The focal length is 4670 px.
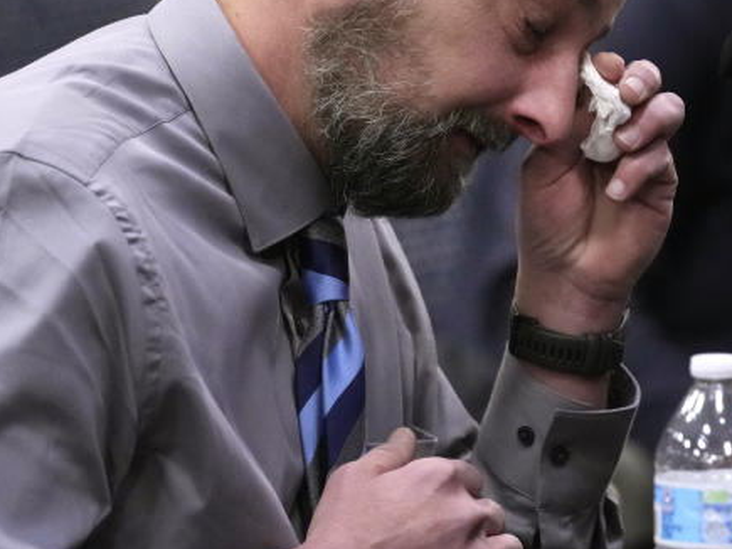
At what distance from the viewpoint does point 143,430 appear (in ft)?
9.98

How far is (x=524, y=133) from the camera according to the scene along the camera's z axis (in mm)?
3381

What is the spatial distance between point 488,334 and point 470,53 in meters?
1.60

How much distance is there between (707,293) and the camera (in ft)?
17.0

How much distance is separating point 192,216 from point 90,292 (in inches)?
10.5

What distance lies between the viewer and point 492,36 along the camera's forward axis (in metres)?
3.31

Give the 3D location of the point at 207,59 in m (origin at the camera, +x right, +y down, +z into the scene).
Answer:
(-0.11, -0.15, 3.34)

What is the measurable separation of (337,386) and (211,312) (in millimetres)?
197

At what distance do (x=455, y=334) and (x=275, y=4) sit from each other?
162 cm

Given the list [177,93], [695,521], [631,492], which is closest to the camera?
[695,521]

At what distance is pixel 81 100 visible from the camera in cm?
318

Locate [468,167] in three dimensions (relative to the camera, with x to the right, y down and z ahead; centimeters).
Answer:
(7, -8, 341)

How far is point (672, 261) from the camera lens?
207 inches

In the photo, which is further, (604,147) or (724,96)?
(724,96)

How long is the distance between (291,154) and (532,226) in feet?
1.10

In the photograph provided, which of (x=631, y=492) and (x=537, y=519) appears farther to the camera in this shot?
(x=631, y=492)

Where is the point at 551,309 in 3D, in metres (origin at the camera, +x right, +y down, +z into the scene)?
(0.14, 0.03, 3.59)

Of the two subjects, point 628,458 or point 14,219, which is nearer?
point 14,219

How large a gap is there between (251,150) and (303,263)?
10cm

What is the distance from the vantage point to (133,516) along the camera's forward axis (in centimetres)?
308

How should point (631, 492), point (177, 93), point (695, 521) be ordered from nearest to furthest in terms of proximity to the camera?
1. point (695, 521)
2. point (177, 93)
3. point (631, 492)

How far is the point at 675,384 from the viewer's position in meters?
4.84

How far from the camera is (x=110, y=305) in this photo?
9.71 feet
